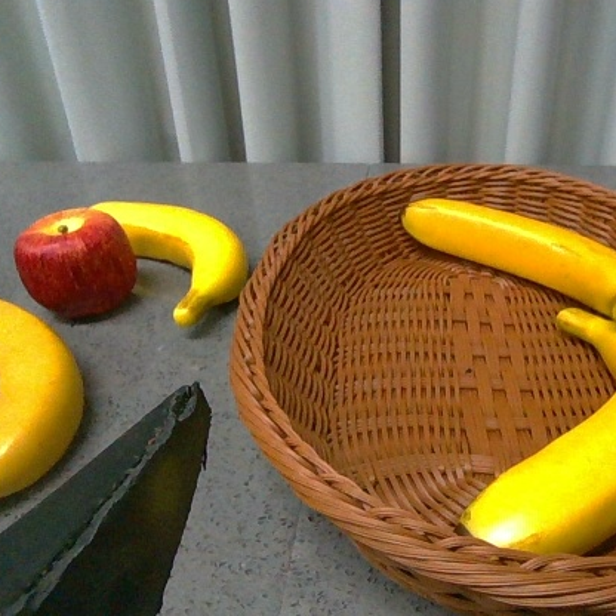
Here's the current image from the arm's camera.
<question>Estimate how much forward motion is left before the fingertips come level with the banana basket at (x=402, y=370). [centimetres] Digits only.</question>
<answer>18.1</answer>
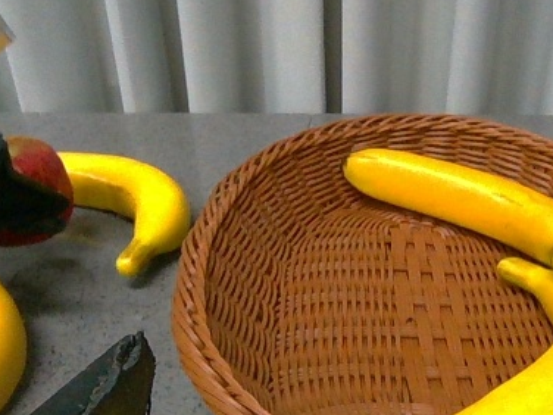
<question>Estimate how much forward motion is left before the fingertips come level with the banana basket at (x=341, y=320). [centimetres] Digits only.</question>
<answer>18.1</answer>
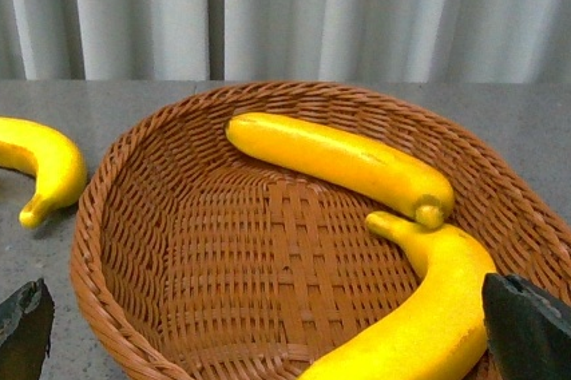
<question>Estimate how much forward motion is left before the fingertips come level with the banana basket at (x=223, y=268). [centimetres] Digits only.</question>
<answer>18.1</answer>
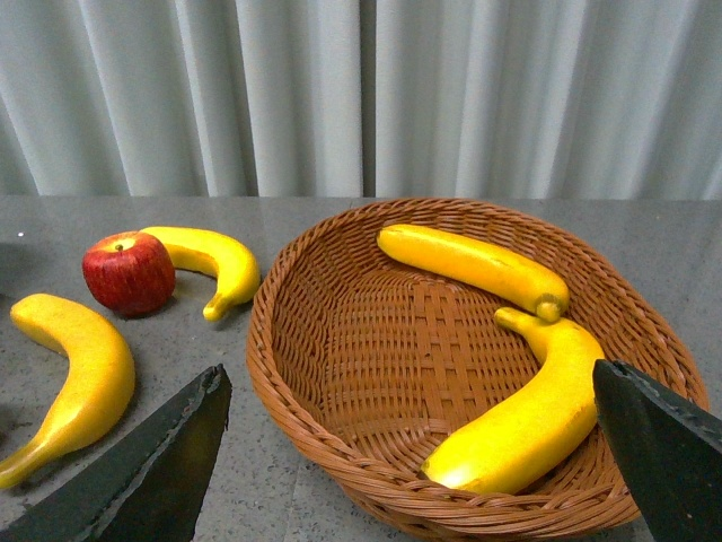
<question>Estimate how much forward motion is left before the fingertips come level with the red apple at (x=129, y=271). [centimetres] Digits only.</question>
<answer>24.3</answer>
